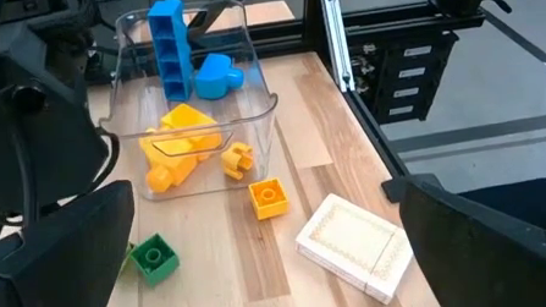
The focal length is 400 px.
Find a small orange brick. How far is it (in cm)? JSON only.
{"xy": [268, 198], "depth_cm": 39.6}
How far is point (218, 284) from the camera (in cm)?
35.6
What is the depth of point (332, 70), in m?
0.576
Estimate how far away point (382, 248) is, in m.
0.350
